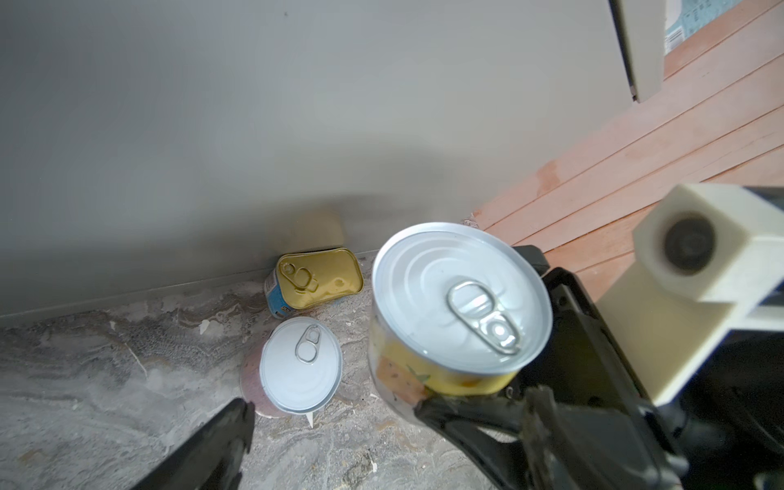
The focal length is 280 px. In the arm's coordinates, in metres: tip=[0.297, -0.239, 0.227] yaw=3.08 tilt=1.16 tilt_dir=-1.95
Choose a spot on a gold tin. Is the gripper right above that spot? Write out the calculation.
Gold tin: at (316, 277)
Spot straight below the gripper: (233, 437)
Gap right in the image ≈ 0.034 m
Gap up in the image ≈ 0.134 m
Image right, in the arm's axes = (cos(yaw), sin(yaw)) = (cos(3.08), sin(3.08)) = (-0.998, 0.062)
Image up, in the arm's axes = (-sin(yaw), cos(yaw)) = (-0.062, -0.998)
Move = gap right × image right + gap up × image up = 0.034 × (-0.998, 0.062) + 0.134 × (-0.062, -0.998) = (-0.042, -0.132) m
Target = tip + move = (0.297, -0.239) + (-0.042, -0.132) = (0.255, -0.371) m
Distance to move = √((-0.042)² + (-0.132)²) = 0.139 m
Lined up (within 0.02 m)? 0.139 ≥ 0.02, so no
